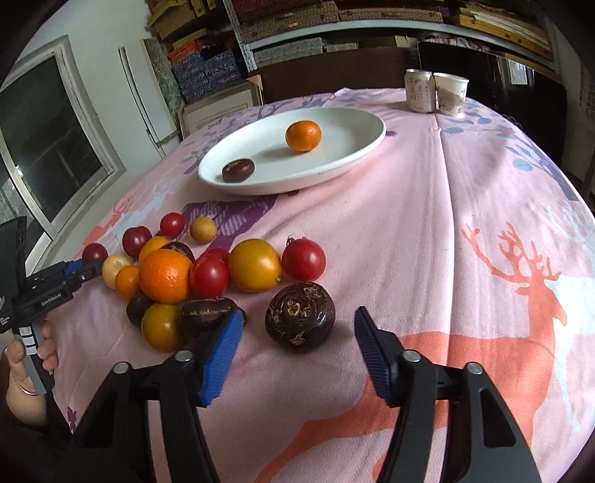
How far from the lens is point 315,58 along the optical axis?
86.0cm

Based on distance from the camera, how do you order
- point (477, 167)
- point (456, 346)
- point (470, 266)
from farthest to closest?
1. point (477, 167)
2. point (470, 266)
3. point (456, 346)

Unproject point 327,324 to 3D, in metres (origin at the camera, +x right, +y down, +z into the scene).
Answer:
(0.015, 0.038, 0.119)

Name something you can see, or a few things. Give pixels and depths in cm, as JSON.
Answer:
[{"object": "dark brown knobby round fruit", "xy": [300, 316], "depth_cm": 11.9}]

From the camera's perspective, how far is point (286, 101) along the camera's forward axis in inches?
21.60

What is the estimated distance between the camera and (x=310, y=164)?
0.26 metres

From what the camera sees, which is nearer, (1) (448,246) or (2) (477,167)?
(1) (448,246)

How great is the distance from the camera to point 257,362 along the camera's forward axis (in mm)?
125

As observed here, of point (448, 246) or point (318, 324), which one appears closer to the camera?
point (318, 324)

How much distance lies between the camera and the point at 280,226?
0.20 m

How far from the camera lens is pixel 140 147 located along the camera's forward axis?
1073 millimetres

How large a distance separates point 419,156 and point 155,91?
1661 millimetres

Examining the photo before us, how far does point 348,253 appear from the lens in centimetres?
16.7

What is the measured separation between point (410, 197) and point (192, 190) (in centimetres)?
29.4

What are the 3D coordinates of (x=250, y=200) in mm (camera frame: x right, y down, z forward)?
(-55, -59, 247)

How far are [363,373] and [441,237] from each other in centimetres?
11.4

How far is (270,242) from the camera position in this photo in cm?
19.3
